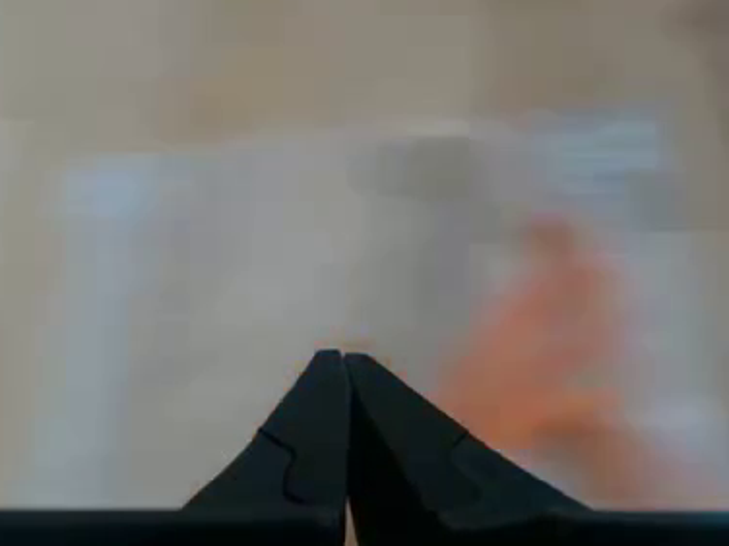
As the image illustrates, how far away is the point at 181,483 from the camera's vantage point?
0.134 m

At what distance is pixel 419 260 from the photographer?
0.510ft

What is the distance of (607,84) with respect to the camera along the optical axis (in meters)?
0.176

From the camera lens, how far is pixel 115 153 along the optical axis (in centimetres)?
16.7

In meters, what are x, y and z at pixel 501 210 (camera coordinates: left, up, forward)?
(-0.033, 0.016, 0.161)

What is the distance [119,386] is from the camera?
14.2cm

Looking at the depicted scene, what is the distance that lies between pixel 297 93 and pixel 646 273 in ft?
0.328

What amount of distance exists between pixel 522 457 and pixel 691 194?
79 mm

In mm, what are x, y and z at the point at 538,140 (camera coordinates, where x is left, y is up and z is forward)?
(-44, 34, 169)

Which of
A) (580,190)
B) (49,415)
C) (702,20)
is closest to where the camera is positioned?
(49,415)

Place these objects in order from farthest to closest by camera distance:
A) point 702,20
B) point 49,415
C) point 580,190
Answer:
point 702,20
point 580,190
point 49,415

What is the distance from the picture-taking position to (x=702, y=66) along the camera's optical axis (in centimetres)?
17.8

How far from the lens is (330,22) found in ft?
0.607

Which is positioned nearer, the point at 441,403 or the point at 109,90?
the point at 441,403

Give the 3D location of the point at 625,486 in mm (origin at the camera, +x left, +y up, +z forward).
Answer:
(-53, -44, 136)

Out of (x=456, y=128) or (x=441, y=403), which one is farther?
(x=456, y=128)

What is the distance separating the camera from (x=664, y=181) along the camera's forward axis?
0.165 m

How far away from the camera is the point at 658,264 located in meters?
0.156

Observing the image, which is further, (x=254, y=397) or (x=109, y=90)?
(x=109, y=90)

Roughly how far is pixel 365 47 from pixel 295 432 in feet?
0.448

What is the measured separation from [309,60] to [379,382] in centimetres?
11.7

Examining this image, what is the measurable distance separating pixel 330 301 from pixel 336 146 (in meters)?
0.044

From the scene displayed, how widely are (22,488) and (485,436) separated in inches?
4.08
